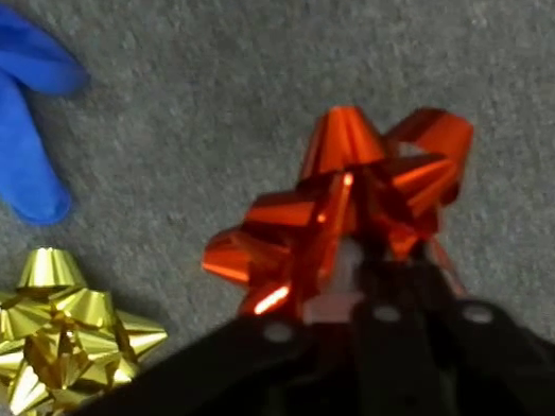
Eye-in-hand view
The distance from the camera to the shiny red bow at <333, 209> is 0.158 meters.
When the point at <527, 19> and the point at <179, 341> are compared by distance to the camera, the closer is the point at <527, 19>.
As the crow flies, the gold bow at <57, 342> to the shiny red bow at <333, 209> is 0.140 meters.
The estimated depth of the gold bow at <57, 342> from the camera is 0.260 meters.
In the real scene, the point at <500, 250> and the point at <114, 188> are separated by 0.138 meters, point to point.
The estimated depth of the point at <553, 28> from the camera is 0.245 meters.
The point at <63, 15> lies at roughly 0.234 meters from the camera.
